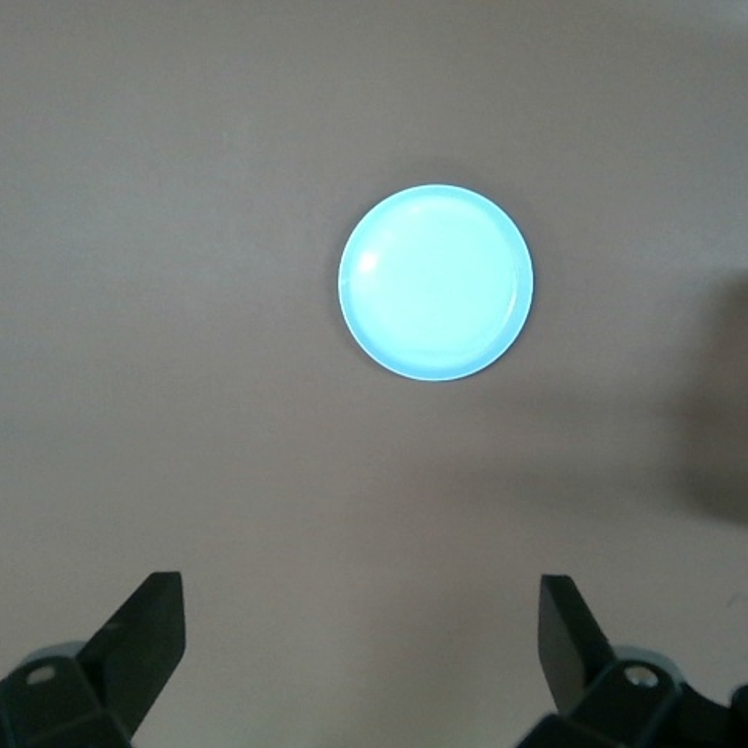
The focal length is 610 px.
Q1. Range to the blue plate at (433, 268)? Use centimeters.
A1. roughly 58.9 centimeters

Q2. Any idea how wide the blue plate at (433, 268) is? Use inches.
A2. roughly 7.3 inches

